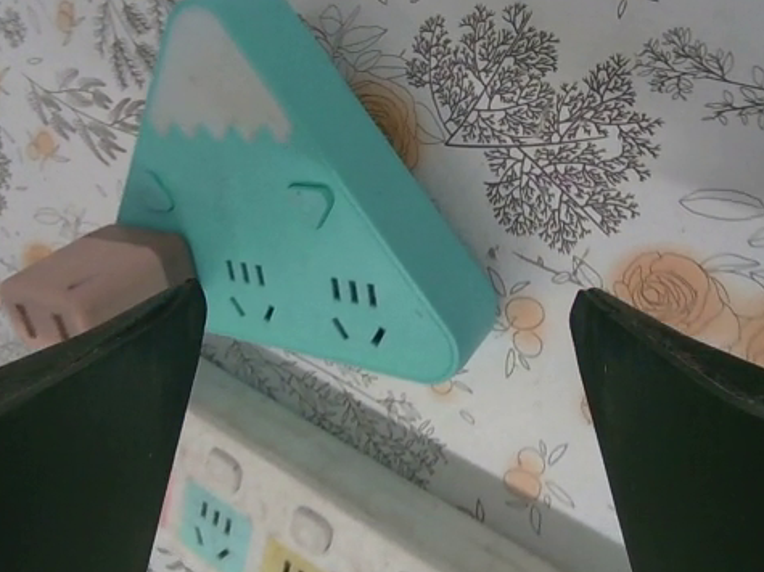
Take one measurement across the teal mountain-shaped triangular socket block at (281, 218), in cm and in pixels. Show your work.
Physical size ≈ 12.1 cm
Edge pixels: (161, 52), (395, 375)
Size in the image = √((395 − 161)² + (375 − 52)²) = 399 px
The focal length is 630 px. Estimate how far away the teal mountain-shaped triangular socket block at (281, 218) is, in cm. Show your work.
Distance from the camera = focal length × physical size ÷ size in the image = 630 × 12.1 ÷ 399 = 19.1 cm
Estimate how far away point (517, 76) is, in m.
0.189
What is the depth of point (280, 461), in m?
0.228
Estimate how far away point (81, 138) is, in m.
0.290
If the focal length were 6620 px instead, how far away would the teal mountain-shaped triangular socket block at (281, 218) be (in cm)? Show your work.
Distance from the camera = focal length × physical size ÷ size in the image = 6620 × 12.1 ÷ 399 = 200.8 cm
